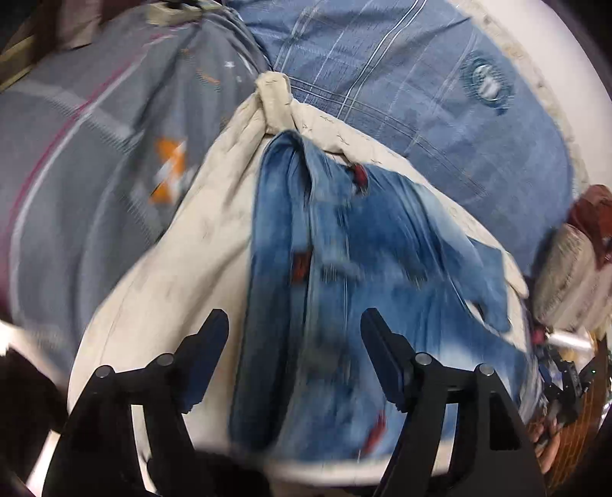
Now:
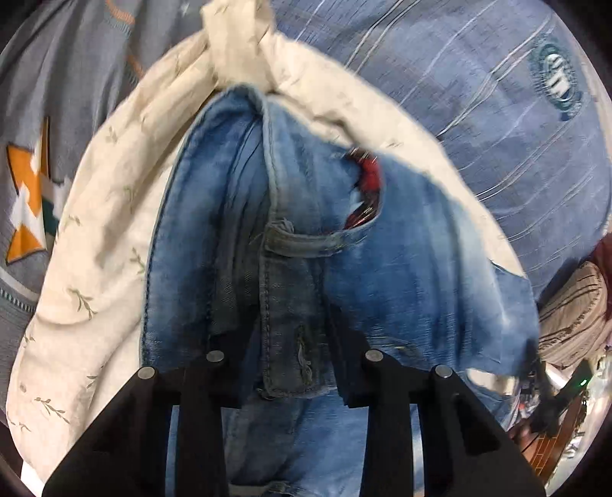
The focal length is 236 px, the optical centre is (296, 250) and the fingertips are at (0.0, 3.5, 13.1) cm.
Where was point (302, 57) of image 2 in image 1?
[311, 114]
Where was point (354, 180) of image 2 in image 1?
[352, 178]
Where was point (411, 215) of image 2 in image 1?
[390, 193]
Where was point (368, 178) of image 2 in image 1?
[359, 176]
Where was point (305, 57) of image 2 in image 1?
[313, 114]
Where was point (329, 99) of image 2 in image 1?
[331, 139]
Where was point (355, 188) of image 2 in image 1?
[353, 182]
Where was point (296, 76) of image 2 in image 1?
[310, 126]
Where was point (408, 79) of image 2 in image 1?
[377, 119]
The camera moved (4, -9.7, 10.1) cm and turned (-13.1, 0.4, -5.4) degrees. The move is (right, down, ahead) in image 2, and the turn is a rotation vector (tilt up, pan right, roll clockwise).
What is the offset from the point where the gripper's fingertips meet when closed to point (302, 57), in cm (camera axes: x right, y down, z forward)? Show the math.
Same point in image 1: (311, 114)
Lens distortion: too large to triangulate
Depth ~ 17.5 cm
Right of the camera ~ 0.6 cm
Down from the camera ~ -19.3 cm
From the fingertips = (right, down, depth) - fingertips = (0.6, -19.3, 17.5) - (0.0, 3.5, 13.1) = (0.6, -22.8, 4.4) cm
Between the fingers? no
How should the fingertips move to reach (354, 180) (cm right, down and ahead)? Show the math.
Same point in image 1: (352, 178)
Lens distortion: too large to triangulate
Depth ~ 13.9 cm
Right of the camera ~ 3.6 cm
Down from the camera ~ -4.4 cm
From the fingertips = (right, down, depth) - fingertips = (3.6, -4.4, 13.9) - (0.0, 3.5, 13.1) = (3.6, -7.9, 0.8) cm
Between the fingers? no
